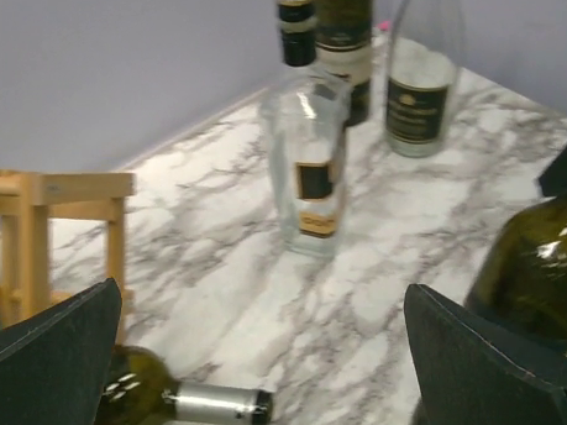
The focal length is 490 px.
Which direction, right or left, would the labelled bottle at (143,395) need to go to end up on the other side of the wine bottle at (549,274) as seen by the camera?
Right
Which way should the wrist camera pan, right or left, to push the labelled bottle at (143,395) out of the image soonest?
Right
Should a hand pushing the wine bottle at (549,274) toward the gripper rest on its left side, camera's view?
No
